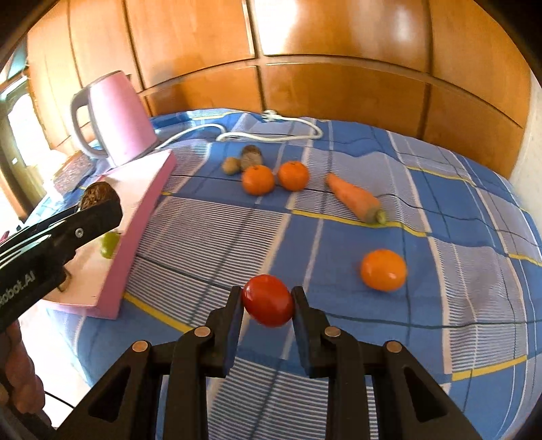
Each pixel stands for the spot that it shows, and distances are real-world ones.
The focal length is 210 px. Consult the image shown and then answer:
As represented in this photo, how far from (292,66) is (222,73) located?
17.1cm

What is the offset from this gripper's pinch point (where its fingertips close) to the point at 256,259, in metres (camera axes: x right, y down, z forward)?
(-0.010, -0.016, 0.060)

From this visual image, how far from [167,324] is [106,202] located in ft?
0.356

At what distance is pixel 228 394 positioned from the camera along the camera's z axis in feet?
0.363

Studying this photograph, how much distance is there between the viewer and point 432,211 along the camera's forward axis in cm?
20.5

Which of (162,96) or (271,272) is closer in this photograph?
(271,272)

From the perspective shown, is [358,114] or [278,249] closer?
[278,249]

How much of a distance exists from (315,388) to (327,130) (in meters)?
0.414

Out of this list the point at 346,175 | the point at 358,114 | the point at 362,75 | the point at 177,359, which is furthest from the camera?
the point at 358,114

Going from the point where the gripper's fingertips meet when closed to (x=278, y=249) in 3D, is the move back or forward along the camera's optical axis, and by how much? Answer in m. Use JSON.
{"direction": "forward", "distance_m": 0.066}

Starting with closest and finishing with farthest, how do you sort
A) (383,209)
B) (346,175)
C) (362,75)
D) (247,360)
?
(247,360)
(383,209)
(346,175)
(362,75)

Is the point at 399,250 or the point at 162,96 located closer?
the point at 399,250

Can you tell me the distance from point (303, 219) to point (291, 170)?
0.209 feet

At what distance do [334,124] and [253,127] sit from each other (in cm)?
17.5

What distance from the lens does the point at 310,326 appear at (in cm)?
8.3

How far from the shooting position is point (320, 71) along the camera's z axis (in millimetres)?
332

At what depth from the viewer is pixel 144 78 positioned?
1.348 feet

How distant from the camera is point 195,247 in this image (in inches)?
8.10

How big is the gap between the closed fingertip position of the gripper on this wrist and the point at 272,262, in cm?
5.8

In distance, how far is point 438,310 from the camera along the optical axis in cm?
12.6

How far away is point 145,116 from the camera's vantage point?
0.374m

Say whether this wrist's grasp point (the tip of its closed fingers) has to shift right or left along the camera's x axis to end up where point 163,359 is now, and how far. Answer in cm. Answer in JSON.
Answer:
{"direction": "left", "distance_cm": 4.1}

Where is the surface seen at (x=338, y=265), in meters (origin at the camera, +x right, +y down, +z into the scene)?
(0.063, 0.026, 0.174)

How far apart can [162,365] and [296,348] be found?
9.6 centimetres

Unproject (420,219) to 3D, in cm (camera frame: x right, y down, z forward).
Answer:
(18.3, -1.9, 19.8)

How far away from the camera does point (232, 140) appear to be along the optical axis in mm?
339

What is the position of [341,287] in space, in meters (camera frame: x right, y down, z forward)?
(0.062, 0.042, 0.159)
